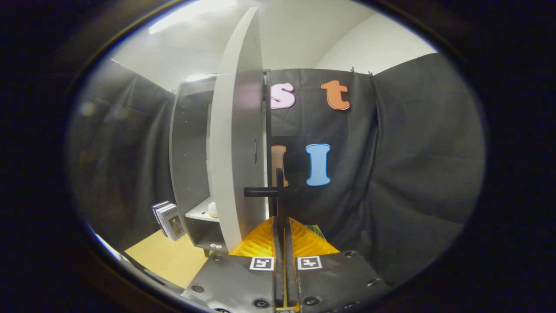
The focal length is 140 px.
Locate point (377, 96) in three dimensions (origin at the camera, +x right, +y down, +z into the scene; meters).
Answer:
(0.713, -0.559, 0.773)

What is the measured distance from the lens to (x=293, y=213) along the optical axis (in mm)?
955

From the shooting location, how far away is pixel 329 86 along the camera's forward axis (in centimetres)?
83.6

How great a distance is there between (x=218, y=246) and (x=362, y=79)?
1.506 metres

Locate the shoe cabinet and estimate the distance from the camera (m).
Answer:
(191, 143), 0.558 m

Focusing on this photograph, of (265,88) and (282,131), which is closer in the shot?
(265,88)

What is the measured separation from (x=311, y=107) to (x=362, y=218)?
1021 mm

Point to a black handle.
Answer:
(261, 191)

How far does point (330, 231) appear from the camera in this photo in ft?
3.154

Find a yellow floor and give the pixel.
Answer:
(169, 258)

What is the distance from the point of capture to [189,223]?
1.514ft

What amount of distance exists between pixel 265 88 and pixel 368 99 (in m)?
0.804

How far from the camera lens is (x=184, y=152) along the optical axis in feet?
1.635

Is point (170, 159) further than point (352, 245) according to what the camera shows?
No

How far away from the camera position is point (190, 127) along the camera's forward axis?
53.9 centimetres

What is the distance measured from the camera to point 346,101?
2.727 feet

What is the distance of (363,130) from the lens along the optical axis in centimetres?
82.1

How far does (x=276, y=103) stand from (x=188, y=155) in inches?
26.05

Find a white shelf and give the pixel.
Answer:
(200, 213)

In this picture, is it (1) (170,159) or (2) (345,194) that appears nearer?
(1) (170,159)

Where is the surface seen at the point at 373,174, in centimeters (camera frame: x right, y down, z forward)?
(64.6, 9.9, 85.2)
